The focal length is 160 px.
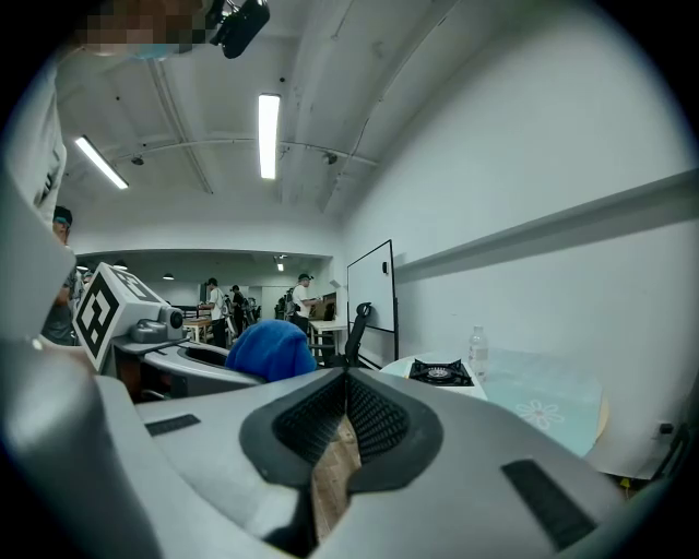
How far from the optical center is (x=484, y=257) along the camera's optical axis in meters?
0.96

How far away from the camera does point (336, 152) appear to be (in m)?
1.81

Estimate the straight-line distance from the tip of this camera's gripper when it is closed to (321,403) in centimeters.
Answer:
3.3

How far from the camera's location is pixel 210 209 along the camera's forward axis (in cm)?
253.6

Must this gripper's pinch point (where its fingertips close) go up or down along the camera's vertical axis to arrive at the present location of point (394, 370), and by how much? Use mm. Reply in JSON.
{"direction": "down", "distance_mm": 391}

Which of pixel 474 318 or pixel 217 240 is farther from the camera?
pixel 217 240

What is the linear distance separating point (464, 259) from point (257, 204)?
140.25 inches

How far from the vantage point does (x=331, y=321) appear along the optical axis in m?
3.29

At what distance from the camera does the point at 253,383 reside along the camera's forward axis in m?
0.10

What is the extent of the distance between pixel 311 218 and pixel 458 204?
9.442 ft

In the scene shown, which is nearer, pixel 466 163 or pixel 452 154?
pixel 466 163

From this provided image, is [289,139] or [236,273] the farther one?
[236,273]

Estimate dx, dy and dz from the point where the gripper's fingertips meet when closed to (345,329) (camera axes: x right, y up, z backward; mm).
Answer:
(-58, -729, -2698)

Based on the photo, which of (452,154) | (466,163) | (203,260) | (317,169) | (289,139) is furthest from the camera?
(203,260)

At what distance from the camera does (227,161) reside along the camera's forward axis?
1.89m

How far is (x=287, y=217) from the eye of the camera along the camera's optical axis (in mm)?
3094

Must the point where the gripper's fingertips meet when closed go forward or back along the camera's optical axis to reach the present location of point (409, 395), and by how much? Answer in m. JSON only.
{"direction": "back", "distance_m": 0.042}

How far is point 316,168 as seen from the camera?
2302 mm

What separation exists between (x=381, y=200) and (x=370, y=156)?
70.2 cm

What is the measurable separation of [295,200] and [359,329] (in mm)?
2940

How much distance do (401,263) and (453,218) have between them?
0.68 m

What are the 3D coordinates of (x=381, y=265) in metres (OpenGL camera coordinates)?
(0.333, 0.189, -1.671)

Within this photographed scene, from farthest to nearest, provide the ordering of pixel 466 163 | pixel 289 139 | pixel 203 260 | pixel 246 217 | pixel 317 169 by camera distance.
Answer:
pixel 203 260 → pixel 246 217 → pixel 317 169 → pixel 289 139 → pixel 466 163

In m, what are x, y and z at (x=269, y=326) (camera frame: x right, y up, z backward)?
(-0.071, -0.038, -0.135)

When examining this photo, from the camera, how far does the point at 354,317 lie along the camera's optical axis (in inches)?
88.81

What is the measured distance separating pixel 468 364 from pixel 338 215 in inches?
139.96

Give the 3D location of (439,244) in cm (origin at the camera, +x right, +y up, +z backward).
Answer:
(70.6, 31.5, -118.0)
